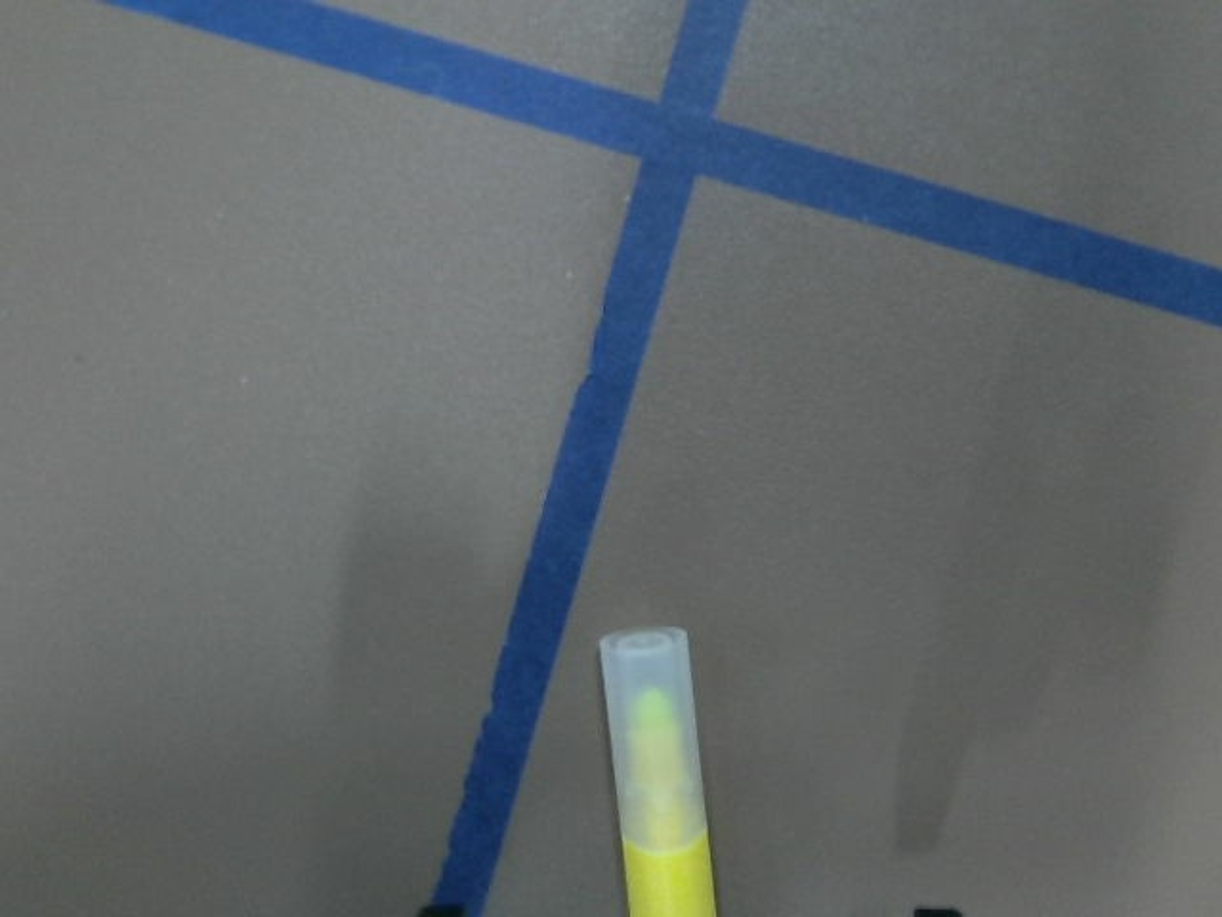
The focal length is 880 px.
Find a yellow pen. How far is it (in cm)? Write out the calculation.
Location: (646, 663)
Edge pixels: (615, 779), (699, 770)
Size in pixels = √((699 − 615)² + (779 − 770)²) = 84 px
Physical size ≈ 1.5 cm
Depth = focal length × physical size ÷ size in pixels = 880 × 1.5 ÷ 84 = 15.7 cm
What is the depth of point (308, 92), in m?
0.16
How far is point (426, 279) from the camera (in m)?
0.16
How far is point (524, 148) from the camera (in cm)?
15.8
